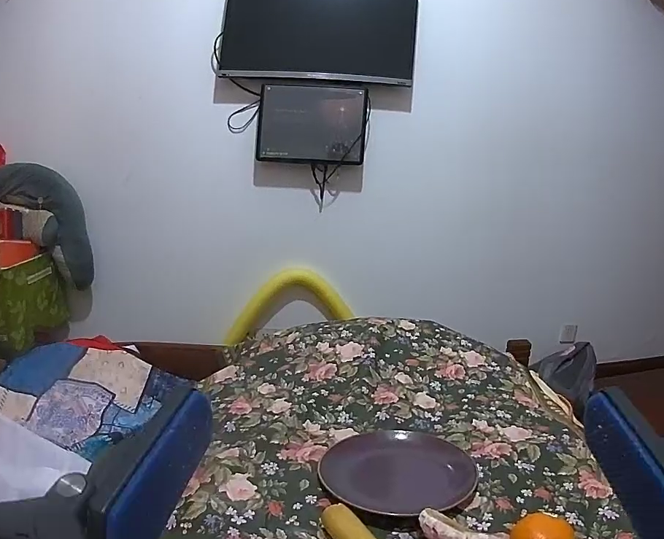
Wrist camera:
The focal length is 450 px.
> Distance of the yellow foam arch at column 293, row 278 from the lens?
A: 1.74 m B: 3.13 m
A: 1.74 m
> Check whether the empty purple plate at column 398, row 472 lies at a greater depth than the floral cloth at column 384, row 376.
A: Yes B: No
B: No
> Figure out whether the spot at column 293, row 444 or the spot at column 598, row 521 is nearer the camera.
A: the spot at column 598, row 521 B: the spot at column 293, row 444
A: the spot at column 598, row 521
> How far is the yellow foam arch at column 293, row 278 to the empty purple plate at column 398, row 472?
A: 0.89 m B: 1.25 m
B: 1.25 m
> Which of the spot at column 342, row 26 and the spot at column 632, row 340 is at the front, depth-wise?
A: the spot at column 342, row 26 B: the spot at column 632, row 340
A: the spot at column 342, row 26
